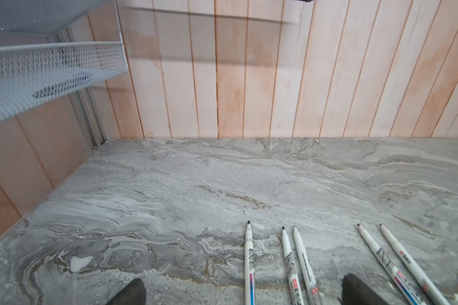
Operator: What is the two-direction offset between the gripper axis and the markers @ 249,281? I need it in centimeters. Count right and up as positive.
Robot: (+0.6, -8.6)
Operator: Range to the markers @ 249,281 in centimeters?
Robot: 19.0
